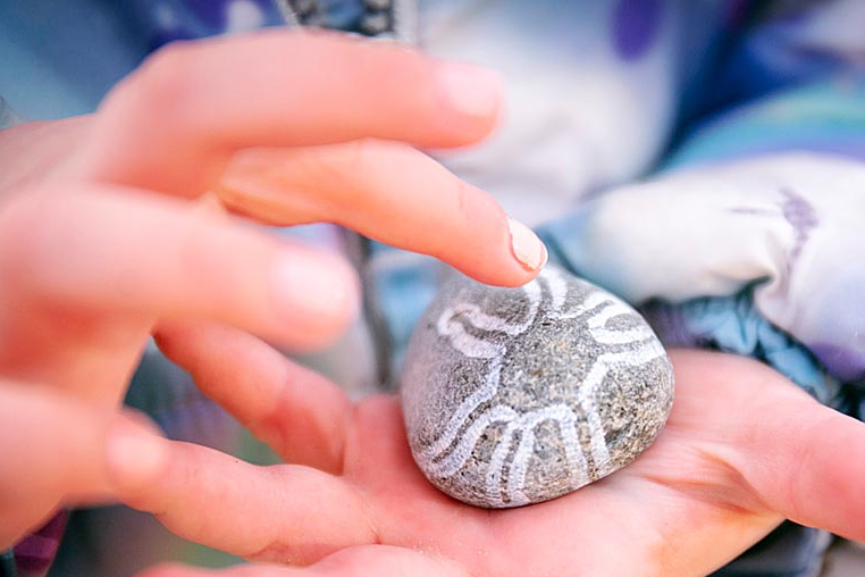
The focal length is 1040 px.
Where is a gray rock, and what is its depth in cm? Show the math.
Location: (531, 390)
Edge pixels: (403, 410), (670, 367)
Span in the image = √((670 - 403)² + (410 - 367)²) = 270 px
Real span ≈ 4.0 cm
Distance from the camera = focal length · real span / span in the image = 1040 · 4.0 / 270 = 15.4 cm
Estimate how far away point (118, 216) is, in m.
0.093
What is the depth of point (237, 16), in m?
0.186
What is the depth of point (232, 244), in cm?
9.2
